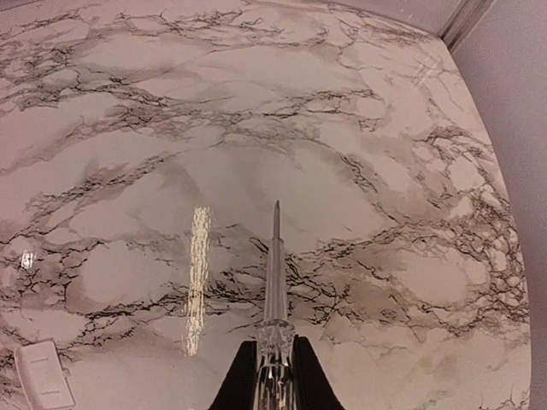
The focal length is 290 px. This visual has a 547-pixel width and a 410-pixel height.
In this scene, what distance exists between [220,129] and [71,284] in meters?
0.163

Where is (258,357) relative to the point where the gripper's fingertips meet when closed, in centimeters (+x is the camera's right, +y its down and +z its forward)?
(-0.5, -0.4, -1.1)

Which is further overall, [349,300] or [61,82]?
[61,82]

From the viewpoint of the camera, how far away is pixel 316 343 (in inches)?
7.10

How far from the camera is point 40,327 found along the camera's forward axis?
0.150m

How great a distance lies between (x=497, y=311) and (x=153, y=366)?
299 millimetres

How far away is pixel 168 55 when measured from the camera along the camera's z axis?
0.254 metres

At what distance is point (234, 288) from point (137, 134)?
0.463 ft

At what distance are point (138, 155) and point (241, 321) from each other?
0.143 m

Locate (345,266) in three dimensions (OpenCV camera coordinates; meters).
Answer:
(0.057, 0.046, 0.204)

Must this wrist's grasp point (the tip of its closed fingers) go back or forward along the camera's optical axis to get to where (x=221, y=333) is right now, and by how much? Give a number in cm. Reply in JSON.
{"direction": "forward", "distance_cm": 8.0}

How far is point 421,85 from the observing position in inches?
11.93

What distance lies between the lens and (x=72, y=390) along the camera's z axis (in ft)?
0.455

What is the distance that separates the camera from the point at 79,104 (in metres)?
0.218

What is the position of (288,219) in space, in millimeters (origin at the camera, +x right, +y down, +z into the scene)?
(15, 12, 210)

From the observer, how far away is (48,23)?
0.256 meters

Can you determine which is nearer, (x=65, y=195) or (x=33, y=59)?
(x=65, y=195)

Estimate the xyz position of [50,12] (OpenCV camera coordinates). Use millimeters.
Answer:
(-294, -259, 266)

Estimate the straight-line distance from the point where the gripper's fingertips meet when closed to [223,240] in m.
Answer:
0.111

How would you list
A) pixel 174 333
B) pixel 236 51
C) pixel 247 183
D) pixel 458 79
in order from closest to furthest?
pixel 174 333, pixel 247 183, pixel 236 51, pixel 458 79

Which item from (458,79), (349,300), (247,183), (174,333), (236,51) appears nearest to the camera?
(174,333)

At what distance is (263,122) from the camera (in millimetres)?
239

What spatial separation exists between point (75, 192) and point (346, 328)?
0.724 ft

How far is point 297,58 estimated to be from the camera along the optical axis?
0.914ft

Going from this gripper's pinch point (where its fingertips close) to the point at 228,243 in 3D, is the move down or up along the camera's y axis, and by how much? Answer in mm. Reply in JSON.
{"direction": "up", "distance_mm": 24}

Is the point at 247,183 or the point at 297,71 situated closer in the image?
the point at 247,183

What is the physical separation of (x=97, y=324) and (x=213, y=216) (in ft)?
0.363
